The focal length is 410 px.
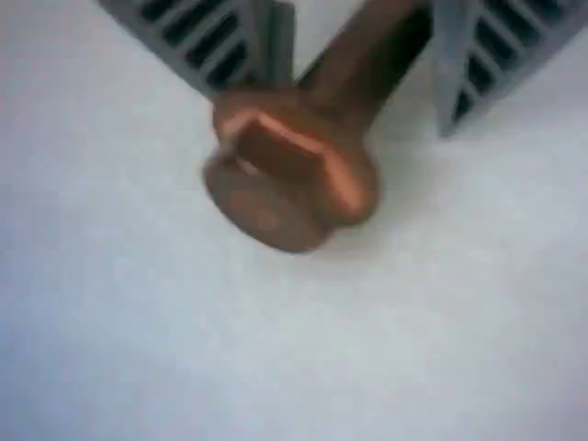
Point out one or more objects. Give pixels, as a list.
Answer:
- copper bolt (294, 175)

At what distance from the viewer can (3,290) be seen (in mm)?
122
